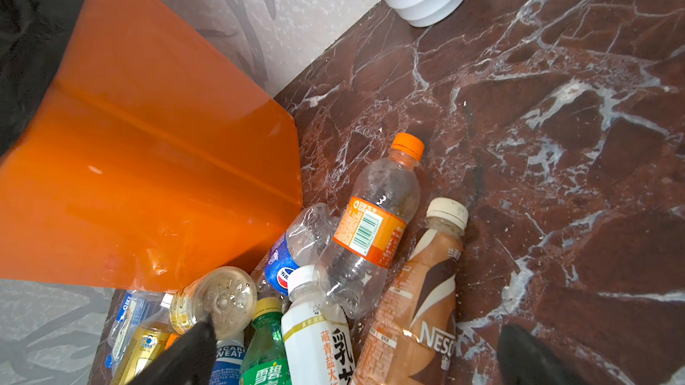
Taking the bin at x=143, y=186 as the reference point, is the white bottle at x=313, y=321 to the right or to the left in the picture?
right

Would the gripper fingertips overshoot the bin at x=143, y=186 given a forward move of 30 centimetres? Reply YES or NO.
YES

